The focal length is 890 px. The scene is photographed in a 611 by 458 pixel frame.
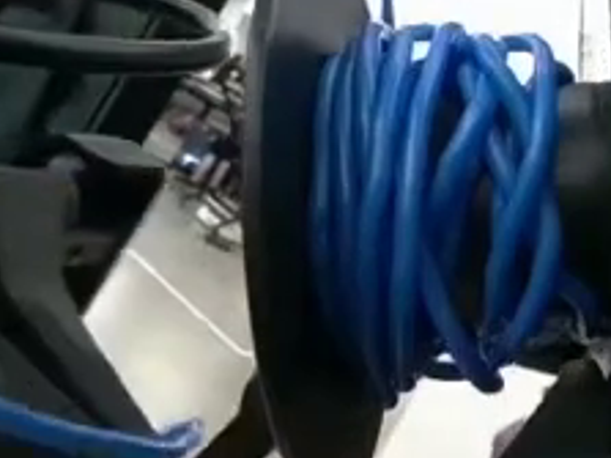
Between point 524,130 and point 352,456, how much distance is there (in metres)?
0.049

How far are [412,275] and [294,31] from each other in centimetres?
3.1

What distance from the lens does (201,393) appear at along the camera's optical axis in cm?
398.7

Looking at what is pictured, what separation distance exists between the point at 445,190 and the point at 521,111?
0.013m

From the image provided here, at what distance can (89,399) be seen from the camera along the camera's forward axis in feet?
0.570

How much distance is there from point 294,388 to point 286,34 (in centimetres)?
4.1

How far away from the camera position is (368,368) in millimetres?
110

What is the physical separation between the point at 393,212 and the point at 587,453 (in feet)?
0.129

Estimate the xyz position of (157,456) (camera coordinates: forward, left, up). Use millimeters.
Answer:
(171, 26, -41)

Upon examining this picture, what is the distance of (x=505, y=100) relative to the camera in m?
0.102

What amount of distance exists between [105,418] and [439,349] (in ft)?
0.274

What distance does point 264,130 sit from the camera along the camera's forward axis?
9.9 centimetres

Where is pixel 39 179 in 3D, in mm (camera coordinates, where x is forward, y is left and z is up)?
(208, 55, 10)

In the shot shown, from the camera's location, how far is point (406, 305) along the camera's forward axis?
0.104m

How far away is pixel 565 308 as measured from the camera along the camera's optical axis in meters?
0.105

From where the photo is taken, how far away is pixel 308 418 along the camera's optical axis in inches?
4.29

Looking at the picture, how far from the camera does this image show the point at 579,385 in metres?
0.091

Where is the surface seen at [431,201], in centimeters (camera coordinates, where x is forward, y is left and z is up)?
(10.3, -1.5, 0.3)
